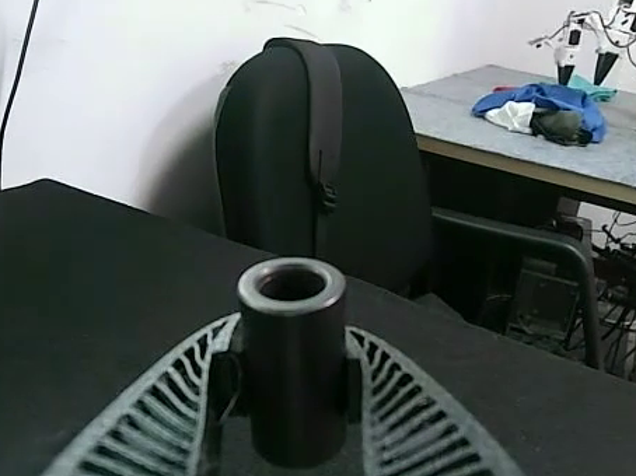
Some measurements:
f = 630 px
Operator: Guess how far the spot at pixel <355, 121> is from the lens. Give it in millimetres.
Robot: approx. 832 millimetres
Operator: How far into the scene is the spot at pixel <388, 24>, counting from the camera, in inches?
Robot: approx. 49.5 inches
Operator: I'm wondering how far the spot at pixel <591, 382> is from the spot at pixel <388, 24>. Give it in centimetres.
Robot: approx. 100.8 centimetres
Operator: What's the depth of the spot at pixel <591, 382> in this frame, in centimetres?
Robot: approx. 39.2 centimetres
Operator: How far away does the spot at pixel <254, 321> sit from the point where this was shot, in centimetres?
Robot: approx. 11.8 centimetres
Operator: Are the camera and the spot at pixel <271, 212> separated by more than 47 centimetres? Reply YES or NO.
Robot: YES
